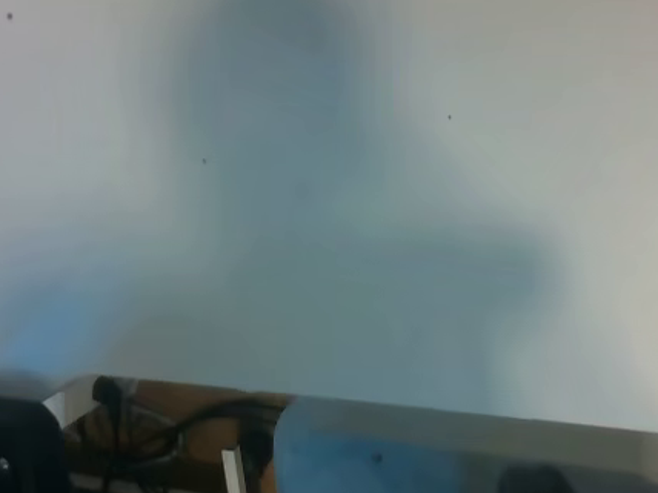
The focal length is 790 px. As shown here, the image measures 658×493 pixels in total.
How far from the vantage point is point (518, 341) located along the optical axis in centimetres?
35.4

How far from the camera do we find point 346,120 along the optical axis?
0.374m

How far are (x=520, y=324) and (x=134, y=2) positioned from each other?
257 mm

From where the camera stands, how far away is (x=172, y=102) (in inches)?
16.62

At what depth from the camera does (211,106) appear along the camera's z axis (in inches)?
16.17

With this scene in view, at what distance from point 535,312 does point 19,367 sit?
35.5cm

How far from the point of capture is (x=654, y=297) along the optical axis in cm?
32.2

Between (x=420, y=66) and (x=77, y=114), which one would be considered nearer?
(x=420, y=66)

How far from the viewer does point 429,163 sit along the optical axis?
0.358 meters

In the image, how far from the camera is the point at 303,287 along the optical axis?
406 millimetres

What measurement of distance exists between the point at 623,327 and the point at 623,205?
52mm

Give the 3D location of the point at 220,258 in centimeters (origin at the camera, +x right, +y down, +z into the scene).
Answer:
(-5.9, 0.7, 42.9)

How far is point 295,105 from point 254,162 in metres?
0.038

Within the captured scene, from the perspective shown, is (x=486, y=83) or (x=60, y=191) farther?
(x=60, y=191)

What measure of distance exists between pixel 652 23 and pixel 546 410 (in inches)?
6.64

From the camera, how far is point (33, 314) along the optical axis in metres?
0.514

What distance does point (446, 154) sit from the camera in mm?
353

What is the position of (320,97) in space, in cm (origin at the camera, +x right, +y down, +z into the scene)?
(-0.4, -7.1, 37.8)

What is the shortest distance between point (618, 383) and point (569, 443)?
37mm

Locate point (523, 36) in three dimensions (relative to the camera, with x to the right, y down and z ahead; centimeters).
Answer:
(7.9, -8.6, 32.6)
